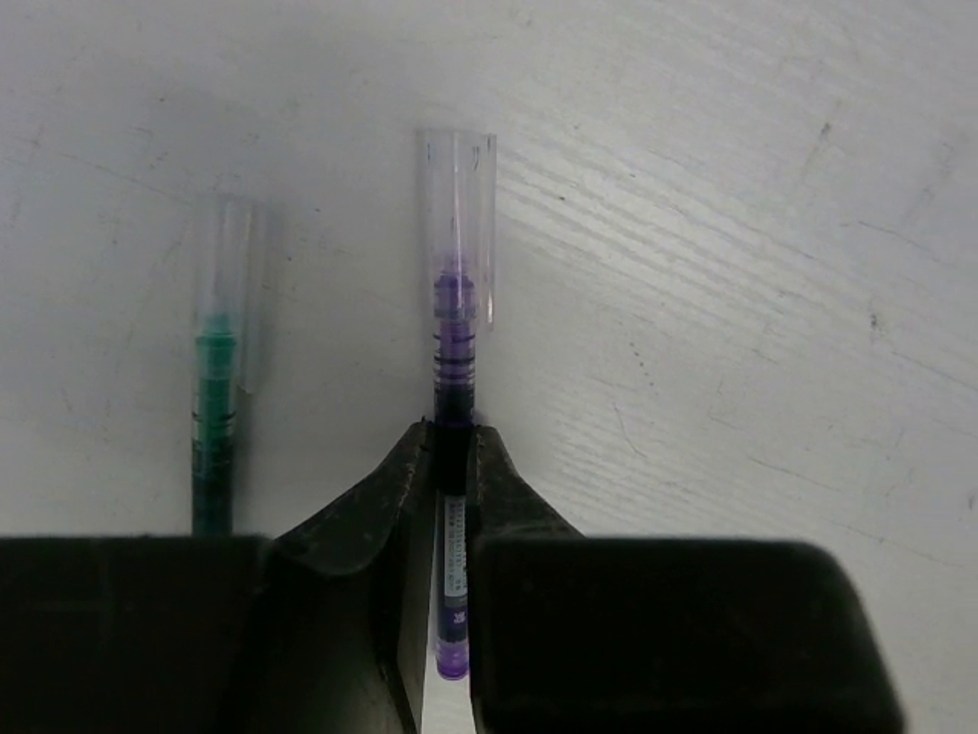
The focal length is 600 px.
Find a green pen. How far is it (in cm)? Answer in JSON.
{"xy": [229, 222], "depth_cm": 13.0}
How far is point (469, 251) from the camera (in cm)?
13.6
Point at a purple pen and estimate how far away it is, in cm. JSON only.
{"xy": [460, 159], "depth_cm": 13.0}
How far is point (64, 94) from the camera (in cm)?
12.1
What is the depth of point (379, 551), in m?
0.073
